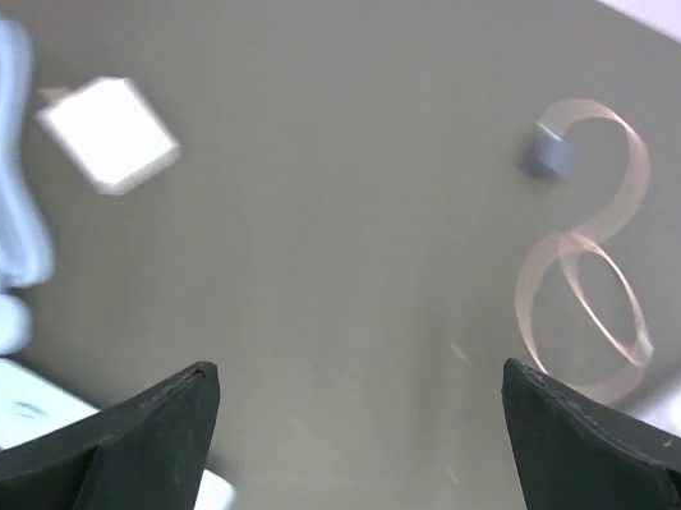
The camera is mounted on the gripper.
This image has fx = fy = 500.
Is it true that the white power strip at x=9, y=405 is anywhere but the left half of the image?
Answer: no
Cutting the print down the middle and keeping only the left piece, would you still have most of the white adapter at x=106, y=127?
Answer: yes
